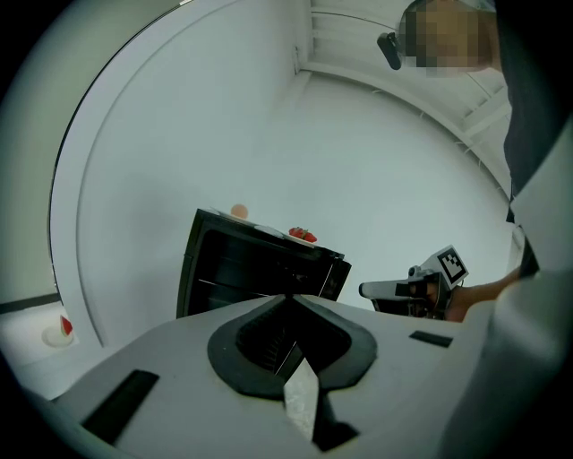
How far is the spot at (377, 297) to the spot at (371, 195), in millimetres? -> 998 millimetres.
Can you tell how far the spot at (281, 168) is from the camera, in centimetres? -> 101.8 centimetres.
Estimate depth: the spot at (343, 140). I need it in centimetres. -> 96.7 centimetres.
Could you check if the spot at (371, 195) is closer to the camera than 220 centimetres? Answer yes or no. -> Yes.
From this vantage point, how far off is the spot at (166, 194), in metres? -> 0.472 metres.
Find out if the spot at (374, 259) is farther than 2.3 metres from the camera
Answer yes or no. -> No.
